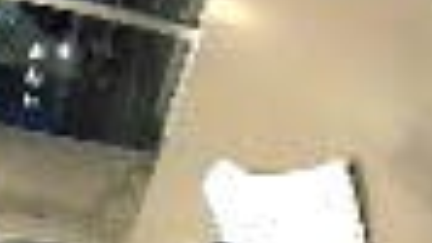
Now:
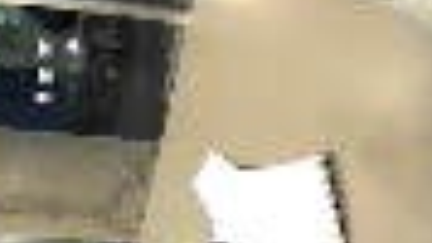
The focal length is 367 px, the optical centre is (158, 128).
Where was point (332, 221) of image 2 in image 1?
[356, 222]
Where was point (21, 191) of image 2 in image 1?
[9, 189]
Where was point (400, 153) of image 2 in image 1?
[421, 158]
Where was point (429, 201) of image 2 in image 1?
out of view
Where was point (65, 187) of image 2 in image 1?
[51, 188]
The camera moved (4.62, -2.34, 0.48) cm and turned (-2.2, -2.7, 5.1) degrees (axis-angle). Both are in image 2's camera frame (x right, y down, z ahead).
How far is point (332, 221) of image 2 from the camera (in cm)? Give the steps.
Match in image 1: (356, 222)
Lens distortion: too large to triangulate
Depth by eye ≈ 29.0 cm
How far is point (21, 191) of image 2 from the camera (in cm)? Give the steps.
Match in image 1: (9, 189)
Lens distortion: too large to triangulate
Depth by eye ≈ 177.8 cm
